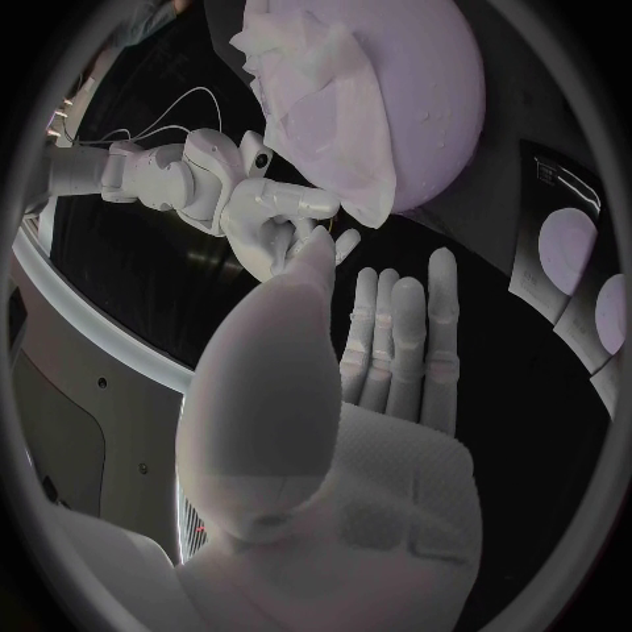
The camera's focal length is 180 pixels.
> What distance separates the spot at 174,387 from the camera?
(A) 723 mm
(B) 1040 mm
(B) 1040 mm
